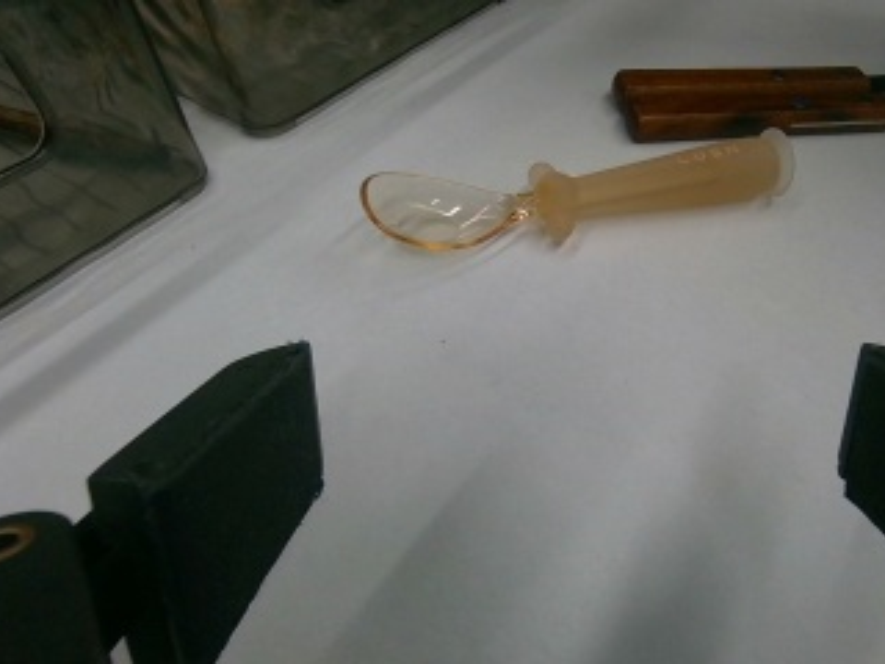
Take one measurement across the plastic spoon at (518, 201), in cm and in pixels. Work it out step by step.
True size ≈ 13.0 cm
Edges: (371, 218), (792, 172)
Size in the image = √((792 - 371)² + (218 - 172)²) = 424 px
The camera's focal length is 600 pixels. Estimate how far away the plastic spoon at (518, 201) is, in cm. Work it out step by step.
Depth = focal length × true size / size in the image = 600 × 13.0 / 424 = 18.4 cm
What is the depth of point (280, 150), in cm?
20.0
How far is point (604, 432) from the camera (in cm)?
14.0
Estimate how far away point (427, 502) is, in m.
0.13
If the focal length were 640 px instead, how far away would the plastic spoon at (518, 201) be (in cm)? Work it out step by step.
Depth = focal length × true size / size in the image = 640 × 13.0 / 424 = 19.6 cm
